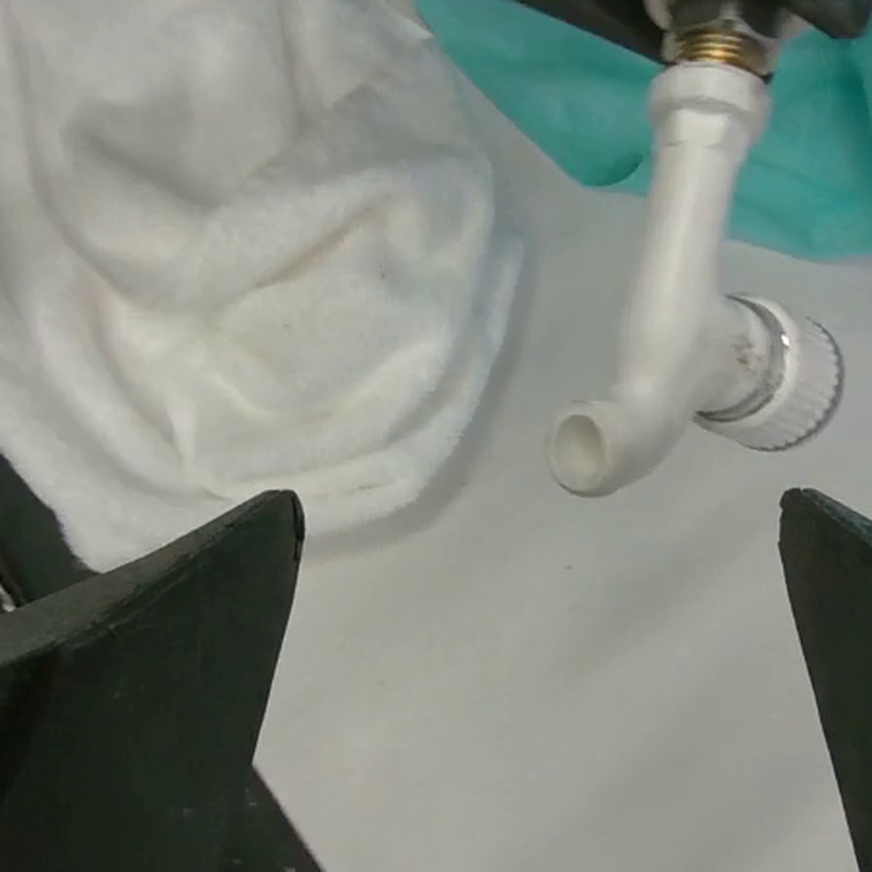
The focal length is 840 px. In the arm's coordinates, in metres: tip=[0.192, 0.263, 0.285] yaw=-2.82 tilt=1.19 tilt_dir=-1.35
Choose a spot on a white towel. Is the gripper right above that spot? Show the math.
White towel: pixel (149, 159)
Going straight down, the gripper lands at: (407, 602)
Gap right in the picture ≈ -0.133 m
Gap up in the picture ≈ 0.196 m
Picture right, in the arm's axes = (cos(yaw), sin(yaw)) = (cos(-2.82), sin(-2.82)) = (-0.949, -0.316)
Picture up, in the arm's axes = (-sin(yaw), cos(yaw)) = (0.316, -0.949)
Move = gap right * picture right + gap up * picture up = -0.133 * (-0.949, -0.316) + 0.196 * (0.316, -0.949) = (0.188, -0.144) m
Target = tip + move = (0.192, 0.263) + (0.188, -0.144) = (0.380, 0.119) m
Length of the move = sqrt(0.188^2 + (-0.144)^2) = 0.237 m
Lined up (within 0.02 m)? 0.237 >= 0.02, so no
